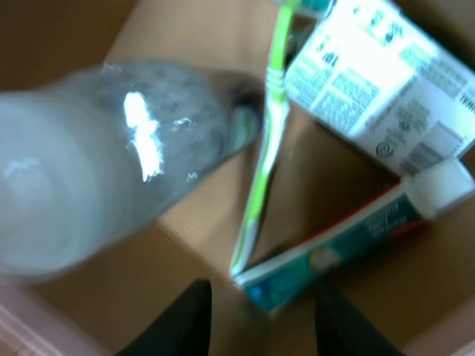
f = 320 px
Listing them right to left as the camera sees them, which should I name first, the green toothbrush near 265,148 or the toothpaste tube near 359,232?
The toothpaste tube
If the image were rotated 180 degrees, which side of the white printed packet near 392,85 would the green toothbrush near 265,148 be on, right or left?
Right
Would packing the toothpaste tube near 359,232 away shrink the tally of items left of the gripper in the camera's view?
No
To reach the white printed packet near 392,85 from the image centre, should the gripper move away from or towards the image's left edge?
Away from
